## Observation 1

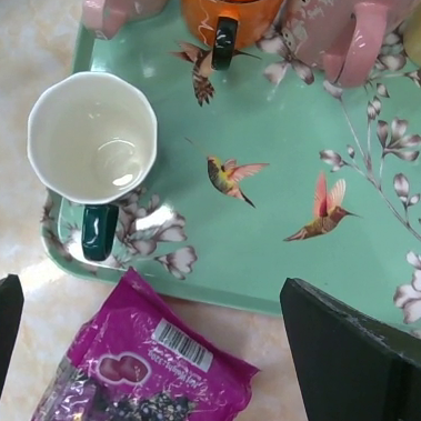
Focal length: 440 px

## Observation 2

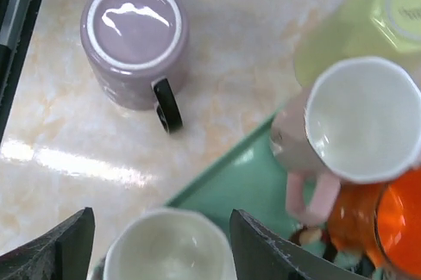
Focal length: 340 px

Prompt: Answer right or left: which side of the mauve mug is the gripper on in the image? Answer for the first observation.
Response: left

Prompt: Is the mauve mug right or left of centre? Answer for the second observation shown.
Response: left

